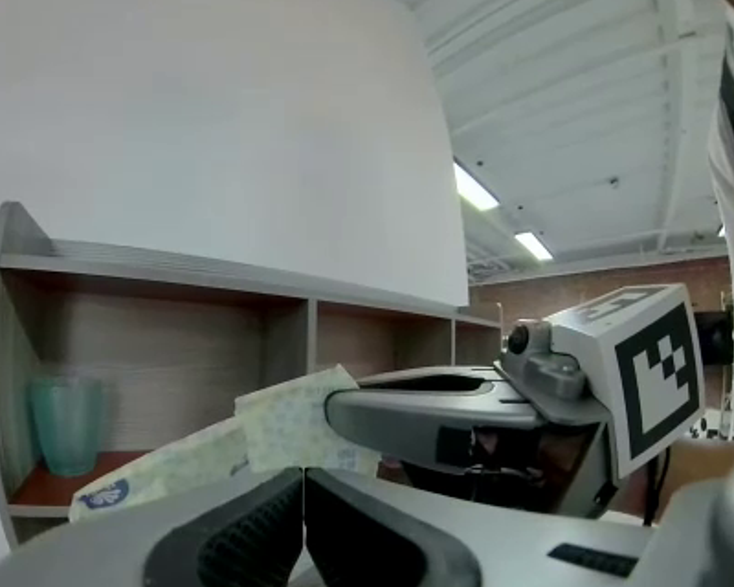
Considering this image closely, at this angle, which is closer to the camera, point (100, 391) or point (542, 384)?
point (542, 384)

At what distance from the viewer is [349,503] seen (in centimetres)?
7.1

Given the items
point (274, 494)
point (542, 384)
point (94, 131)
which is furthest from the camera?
point (94, 131)

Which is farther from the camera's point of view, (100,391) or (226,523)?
(100,391)

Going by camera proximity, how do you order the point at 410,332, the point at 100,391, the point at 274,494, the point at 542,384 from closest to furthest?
1. the point at 274,494
2. the point at 542,384
3. the point at 100,391
4. the point at 410,332

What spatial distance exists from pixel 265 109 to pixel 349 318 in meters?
0.423

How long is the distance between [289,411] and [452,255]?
2.532ft

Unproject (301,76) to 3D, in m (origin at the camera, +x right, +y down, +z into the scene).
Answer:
(-0.117, -0.484, 0.532)

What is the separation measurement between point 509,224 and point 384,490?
14.232 feet

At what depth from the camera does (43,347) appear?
0.176m

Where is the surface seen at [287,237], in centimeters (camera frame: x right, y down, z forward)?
(-12.9, -9.5, 44.5)

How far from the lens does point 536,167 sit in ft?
8.439

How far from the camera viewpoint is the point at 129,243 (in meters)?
0.274

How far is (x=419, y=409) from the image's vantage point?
119 mm

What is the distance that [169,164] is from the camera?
323mm

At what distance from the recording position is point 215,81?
0.389 metres

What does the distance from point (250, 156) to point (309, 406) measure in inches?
17.11

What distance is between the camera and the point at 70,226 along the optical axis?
8.71 inches

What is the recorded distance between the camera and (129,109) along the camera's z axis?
285 mm

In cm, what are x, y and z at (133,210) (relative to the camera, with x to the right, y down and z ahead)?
(-29.8, -12.4, 28.1)

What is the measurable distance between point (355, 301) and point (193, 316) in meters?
0.217

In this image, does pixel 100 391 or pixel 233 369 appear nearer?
pixel 100 391

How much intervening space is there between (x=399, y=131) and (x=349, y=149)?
242 millimetres
